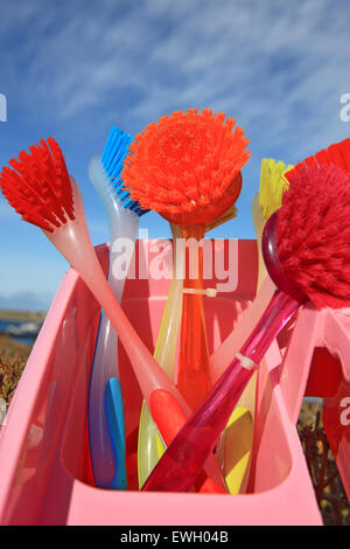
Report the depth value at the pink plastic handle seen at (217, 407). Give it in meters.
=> 0.268 meters
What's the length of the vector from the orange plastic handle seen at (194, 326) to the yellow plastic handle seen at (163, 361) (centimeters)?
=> 3.1 centimeters
